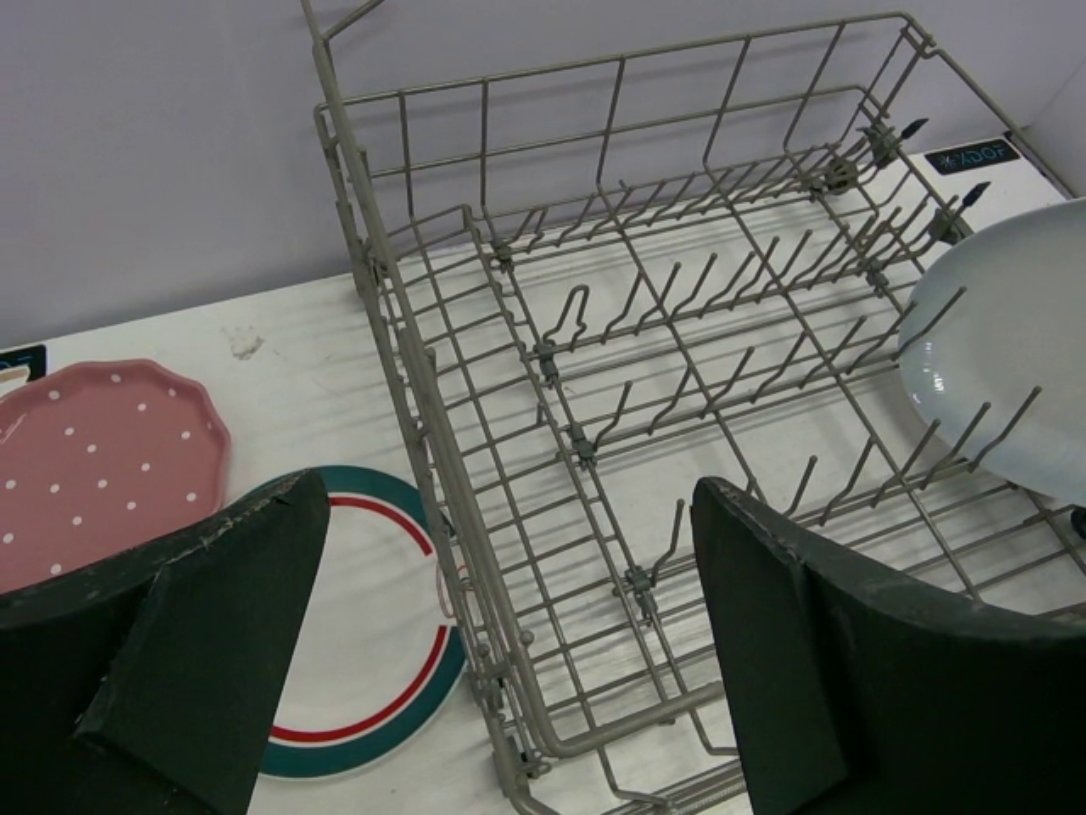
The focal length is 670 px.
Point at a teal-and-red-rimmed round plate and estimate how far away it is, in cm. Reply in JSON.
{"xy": [379, 654], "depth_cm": 43.2}
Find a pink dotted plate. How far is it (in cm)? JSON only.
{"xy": [114, 449], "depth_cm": 48.4}
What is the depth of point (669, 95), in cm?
54.5
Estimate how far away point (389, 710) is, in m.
0.414
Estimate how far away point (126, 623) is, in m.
0.079
